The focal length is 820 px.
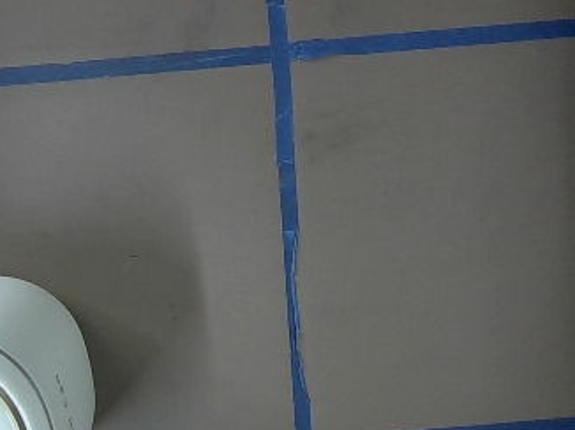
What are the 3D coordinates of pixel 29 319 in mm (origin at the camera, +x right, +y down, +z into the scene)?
(-130, 53, 406)

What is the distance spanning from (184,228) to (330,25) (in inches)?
5.52

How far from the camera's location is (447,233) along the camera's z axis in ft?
1.567

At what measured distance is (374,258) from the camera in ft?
1.569

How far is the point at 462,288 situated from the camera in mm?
485

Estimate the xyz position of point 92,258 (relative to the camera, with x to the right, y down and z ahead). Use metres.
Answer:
(-0.113, 0.025, 0.468)

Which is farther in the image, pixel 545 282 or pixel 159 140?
pixel 545 282

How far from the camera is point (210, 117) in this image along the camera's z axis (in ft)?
1.497

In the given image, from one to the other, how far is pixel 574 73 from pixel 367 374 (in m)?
0.210

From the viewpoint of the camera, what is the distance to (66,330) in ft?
1.433

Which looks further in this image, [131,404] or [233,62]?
[131,404]

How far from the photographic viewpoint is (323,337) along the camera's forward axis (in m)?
0.486

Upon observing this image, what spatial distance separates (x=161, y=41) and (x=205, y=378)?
0.198 m

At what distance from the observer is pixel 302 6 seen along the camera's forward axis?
447mm

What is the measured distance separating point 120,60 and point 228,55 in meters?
0.059

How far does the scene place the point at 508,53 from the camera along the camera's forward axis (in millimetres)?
459

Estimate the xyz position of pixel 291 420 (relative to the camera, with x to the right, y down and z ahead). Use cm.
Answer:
(0.3, 12.5, 49.5)

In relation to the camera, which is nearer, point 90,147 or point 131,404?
point 90,147

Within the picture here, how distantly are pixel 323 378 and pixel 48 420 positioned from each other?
0.607 ft

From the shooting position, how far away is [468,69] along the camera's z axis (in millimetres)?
459

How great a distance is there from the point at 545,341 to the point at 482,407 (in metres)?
0.056
